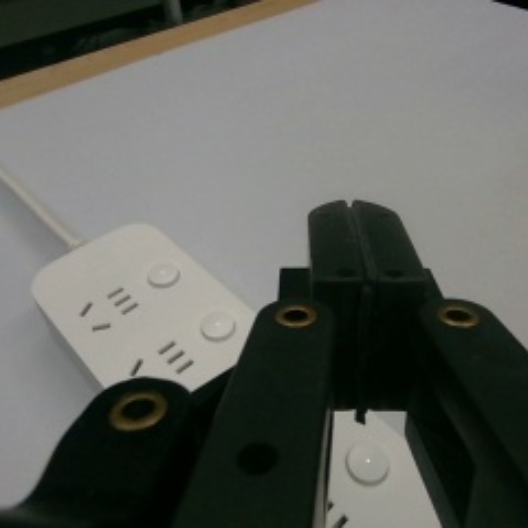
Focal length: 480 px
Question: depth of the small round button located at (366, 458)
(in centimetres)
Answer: Roughly 17.0 cm.

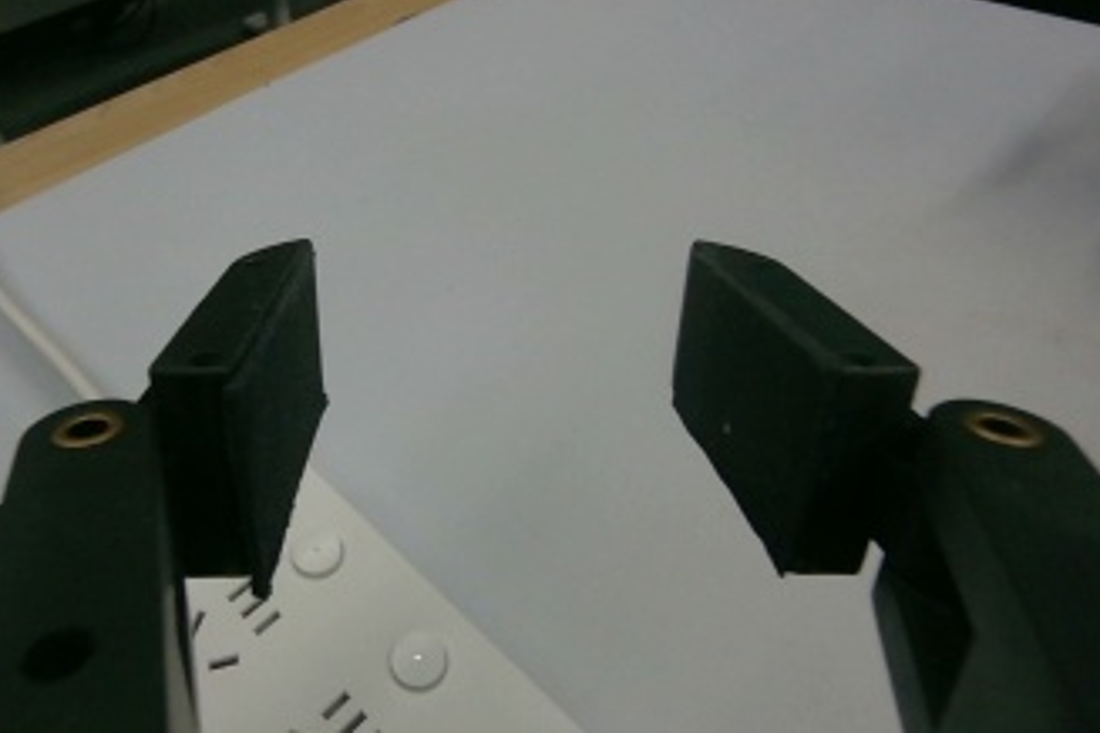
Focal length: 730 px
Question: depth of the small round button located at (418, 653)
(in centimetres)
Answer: Roughly 18.9 cm.

